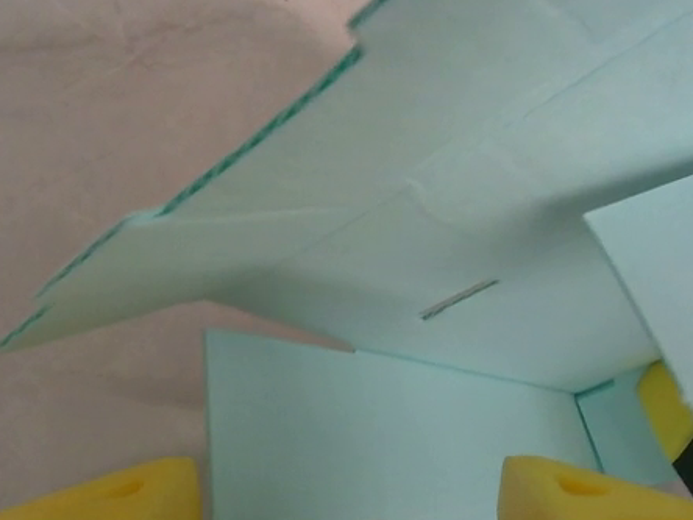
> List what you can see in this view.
Pale cardboard box, yellow gripper fingers, beige surface
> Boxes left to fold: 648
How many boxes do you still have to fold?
648 boxes
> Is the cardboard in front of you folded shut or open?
It is open, with its flaps spread apart.
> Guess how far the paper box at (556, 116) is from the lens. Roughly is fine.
0.08 meters
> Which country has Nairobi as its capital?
Kenya
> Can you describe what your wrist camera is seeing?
A pale blue-green cardboard box with its flaps spread out lies on a pinkish-beige surface, with yellow gripper fingers showing at the edges.
